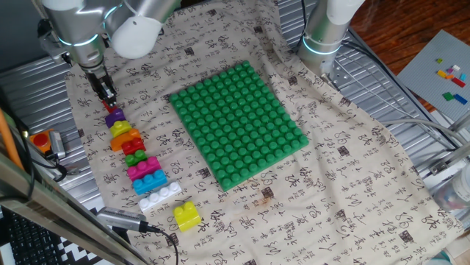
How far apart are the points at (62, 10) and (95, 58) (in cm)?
16.8
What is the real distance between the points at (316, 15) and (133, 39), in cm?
53.5
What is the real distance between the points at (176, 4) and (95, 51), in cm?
28.3
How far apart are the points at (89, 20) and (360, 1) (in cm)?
68.8
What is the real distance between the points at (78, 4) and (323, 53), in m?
0.708
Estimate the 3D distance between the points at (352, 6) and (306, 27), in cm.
17.2
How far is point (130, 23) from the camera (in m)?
0.722
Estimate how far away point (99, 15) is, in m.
0.762
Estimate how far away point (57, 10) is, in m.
0.734
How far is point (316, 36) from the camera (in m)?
1.024
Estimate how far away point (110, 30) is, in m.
0.747
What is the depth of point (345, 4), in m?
0.893
